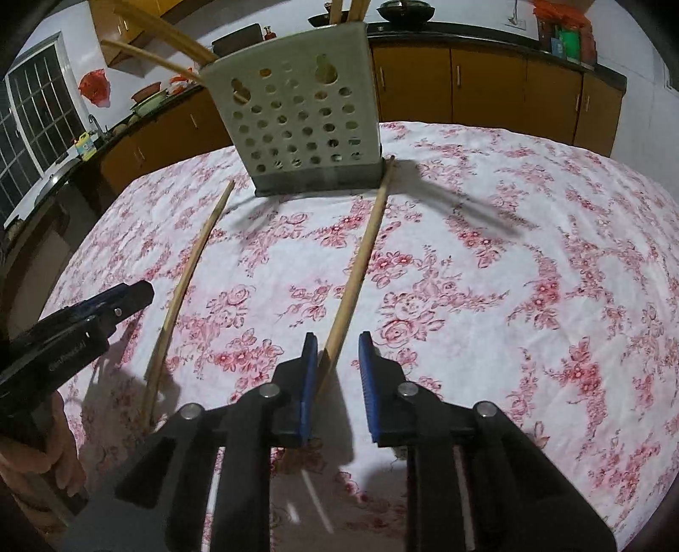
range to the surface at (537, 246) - 148mm
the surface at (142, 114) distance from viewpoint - 1386mm
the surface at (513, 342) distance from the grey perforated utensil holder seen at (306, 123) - 206mm
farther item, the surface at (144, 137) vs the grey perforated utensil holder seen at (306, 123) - The surface at (144, 137)
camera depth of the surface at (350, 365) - 128mm
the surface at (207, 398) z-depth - 127mm
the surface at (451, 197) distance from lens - 195mm
